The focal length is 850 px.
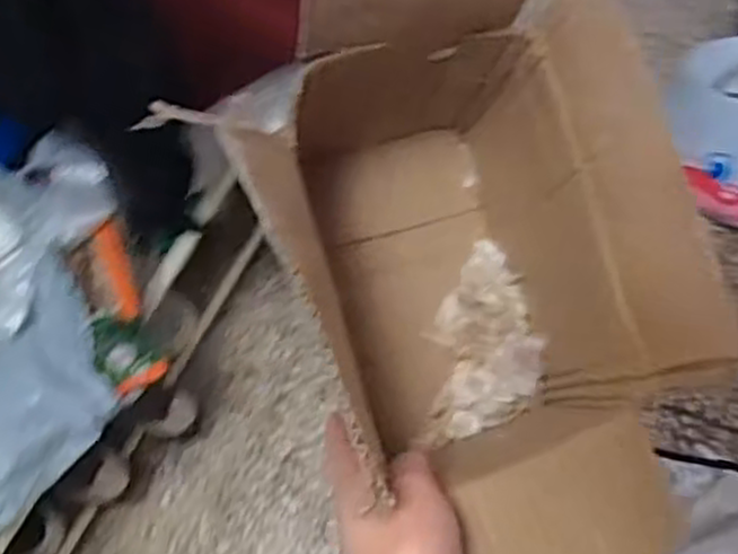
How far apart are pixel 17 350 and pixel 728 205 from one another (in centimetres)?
116.1

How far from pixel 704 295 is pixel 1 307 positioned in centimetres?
82.1

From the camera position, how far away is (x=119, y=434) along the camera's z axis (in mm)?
1251

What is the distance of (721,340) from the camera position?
1.170ft

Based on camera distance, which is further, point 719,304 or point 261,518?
point 261,518

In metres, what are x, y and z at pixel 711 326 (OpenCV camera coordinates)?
(0.145, 0.021, 0.360)

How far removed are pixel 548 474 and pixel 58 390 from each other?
2.328 feet

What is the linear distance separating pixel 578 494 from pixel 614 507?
17 millimetres

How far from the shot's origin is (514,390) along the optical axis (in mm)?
525

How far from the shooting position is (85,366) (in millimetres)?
966

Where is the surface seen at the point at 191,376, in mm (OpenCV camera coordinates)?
(-288, 160, 1404)

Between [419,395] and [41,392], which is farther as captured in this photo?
[41,392]

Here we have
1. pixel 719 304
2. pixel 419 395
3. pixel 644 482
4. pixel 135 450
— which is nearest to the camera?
pixel 719 304

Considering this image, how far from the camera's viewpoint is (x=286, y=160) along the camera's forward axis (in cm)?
39.8

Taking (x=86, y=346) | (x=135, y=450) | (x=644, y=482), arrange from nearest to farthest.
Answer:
(x=644, y=482), (x=86, y=346), (x=135, y=450)

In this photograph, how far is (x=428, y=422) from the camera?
0.53m

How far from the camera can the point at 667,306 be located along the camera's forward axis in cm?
38.1

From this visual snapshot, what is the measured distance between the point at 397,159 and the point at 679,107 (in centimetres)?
99.9

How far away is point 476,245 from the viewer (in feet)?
1.83

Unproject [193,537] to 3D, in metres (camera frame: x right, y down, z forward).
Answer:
(-0.264, 0.391, 1.315)

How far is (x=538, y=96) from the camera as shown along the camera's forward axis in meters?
0.45

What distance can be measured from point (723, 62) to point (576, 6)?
1.14 meters

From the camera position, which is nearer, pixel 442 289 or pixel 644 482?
pixel 644 482
